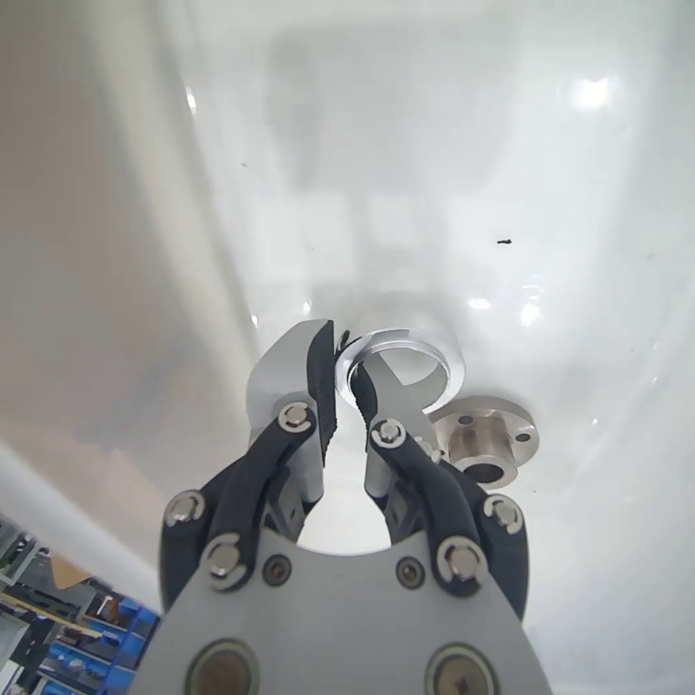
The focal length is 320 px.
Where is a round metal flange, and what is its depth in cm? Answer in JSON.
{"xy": [487, 437], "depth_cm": 14.3}
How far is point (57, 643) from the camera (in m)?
3.270
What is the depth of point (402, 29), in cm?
7.6
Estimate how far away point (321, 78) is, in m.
0.085
